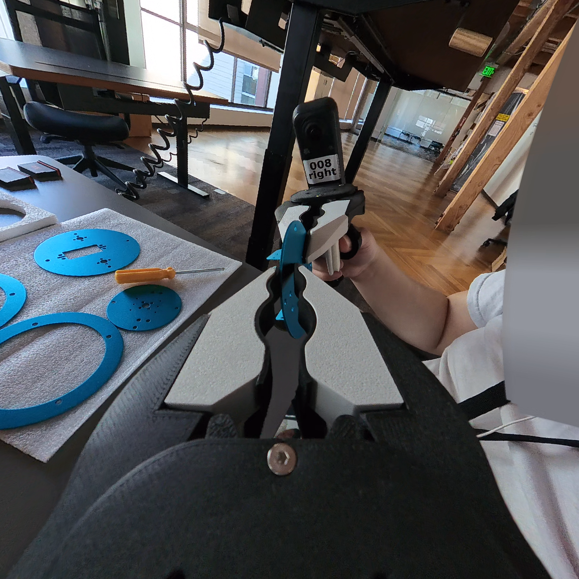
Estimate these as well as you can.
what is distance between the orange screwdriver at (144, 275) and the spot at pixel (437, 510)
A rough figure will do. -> ~362 mm
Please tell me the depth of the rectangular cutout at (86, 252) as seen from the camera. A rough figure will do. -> ~352 mm
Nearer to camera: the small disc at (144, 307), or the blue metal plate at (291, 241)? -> the blue metal plate
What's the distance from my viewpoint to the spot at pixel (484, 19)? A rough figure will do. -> ~426 mm
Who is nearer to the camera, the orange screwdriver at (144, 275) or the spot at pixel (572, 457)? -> the spot at pixel (572, 457)
